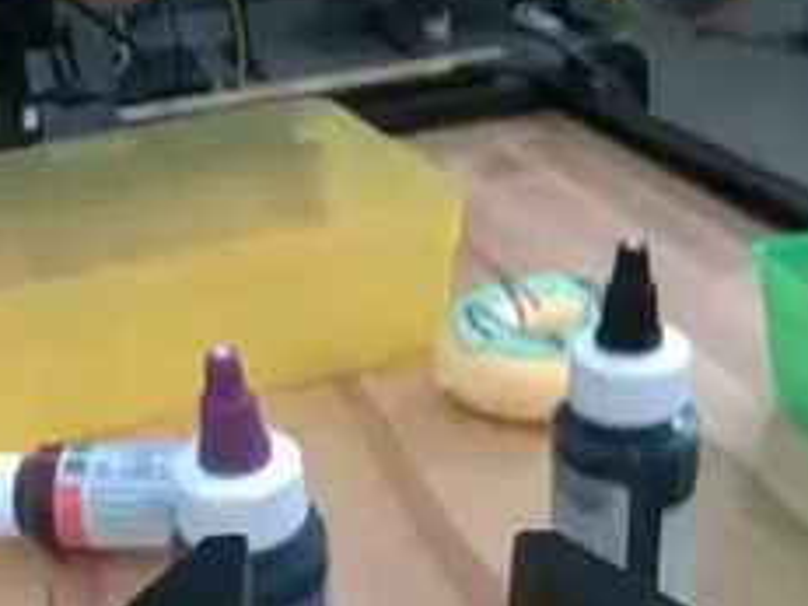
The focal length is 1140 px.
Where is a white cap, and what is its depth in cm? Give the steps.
Position in the image: (627, 390)
Endpoints: (571, 376), (687, 376)
Size in the image = 687 - 571 = 116 px
Actual size ~ 2.5 cm
Distance from the camera = focal length * actual size / size in the image = 1140 * 2.5 / 116 = 24.6 cm
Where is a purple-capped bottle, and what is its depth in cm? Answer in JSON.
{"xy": [239, 467], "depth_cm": 23.0}
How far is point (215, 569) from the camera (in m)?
0.095
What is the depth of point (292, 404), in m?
0.449
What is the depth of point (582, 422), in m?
0.263
